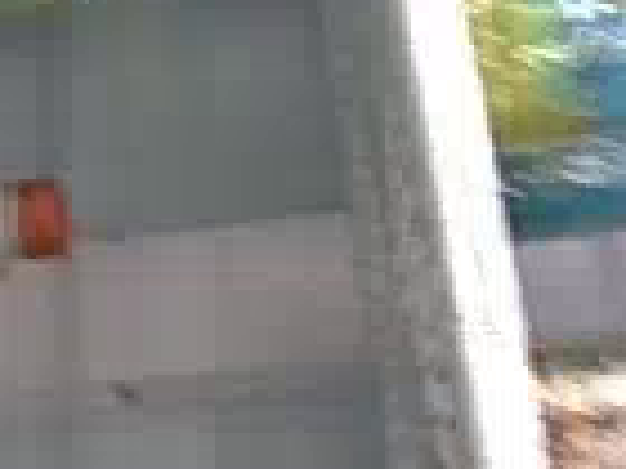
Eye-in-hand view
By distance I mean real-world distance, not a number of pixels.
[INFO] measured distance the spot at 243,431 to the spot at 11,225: 20.0 centimetres.
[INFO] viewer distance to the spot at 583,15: 28.6 centimetres.
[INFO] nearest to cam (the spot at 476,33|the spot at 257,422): The spot at 476,33.
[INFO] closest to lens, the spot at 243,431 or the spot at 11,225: The spot at 11,225.
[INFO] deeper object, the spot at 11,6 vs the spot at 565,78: The spot at 11,6.
